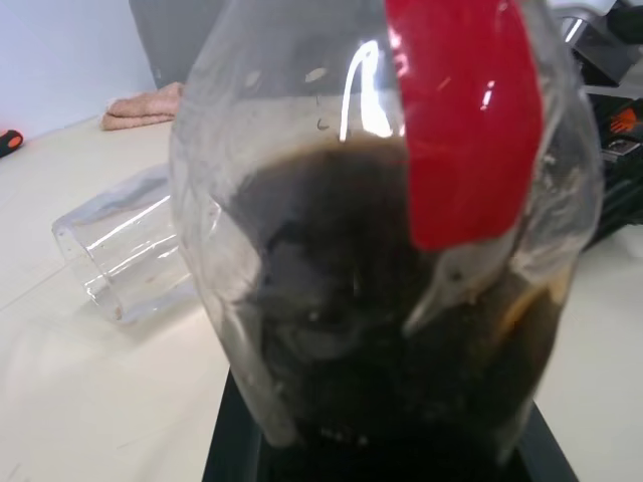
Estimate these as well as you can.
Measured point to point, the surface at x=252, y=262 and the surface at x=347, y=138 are 47 millimetres apart.
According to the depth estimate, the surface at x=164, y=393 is 174 millimetres from the camera.
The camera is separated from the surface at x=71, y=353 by 200 millimetres.
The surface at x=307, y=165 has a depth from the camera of 122 millimetres.
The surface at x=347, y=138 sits 119 millimetres from the camera.
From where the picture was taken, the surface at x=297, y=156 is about 123 millimetres away.
